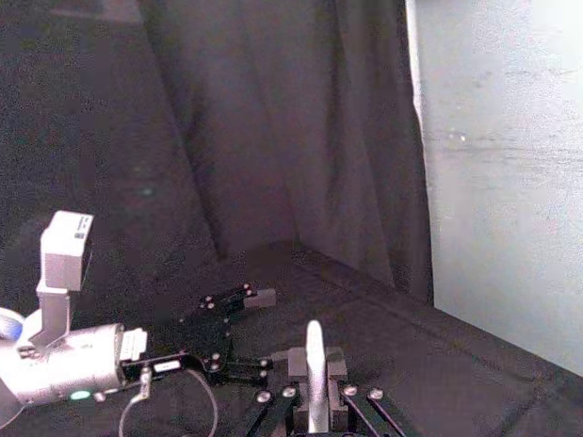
How much farther point (390, 149) is than point (523, 362) from the camera: 40.5 cm.
How much farther point (470, 308) is than point (97, 30) from the camera: 22.8 cm.
How much farther point (472, 67) is than point (193, 345) from the camera: 33.6 cm.
Along the camera's viewing axis, point (214, 45) is 69.7 cm out.
The Euclidean distance from point (472, 67) to point (390, 149) measures 21.5 cm.
